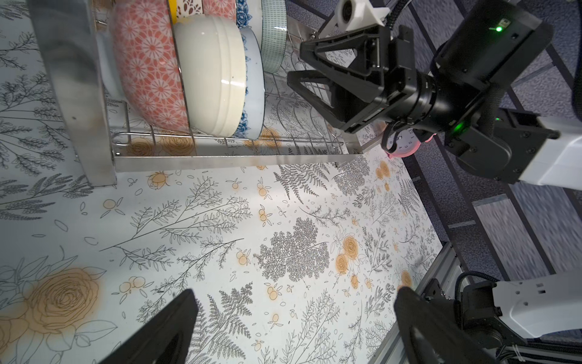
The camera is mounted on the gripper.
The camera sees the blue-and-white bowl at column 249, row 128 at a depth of 22.7 centimetres.
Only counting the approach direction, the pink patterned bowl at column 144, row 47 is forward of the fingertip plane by 11.0 centimetres.
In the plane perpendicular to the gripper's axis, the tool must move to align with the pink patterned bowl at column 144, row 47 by 10.8 centimetres to the left and 10.2 centimetres up.
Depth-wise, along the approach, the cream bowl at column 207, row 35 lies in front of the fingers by 14.6 centimetres.
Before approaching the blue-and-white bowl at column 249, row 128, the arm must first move 4.9 centimetres to the left and 3.5 centimetres up.
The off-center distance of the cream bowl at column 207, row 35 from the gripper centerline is 7.4 centimetres to the left.
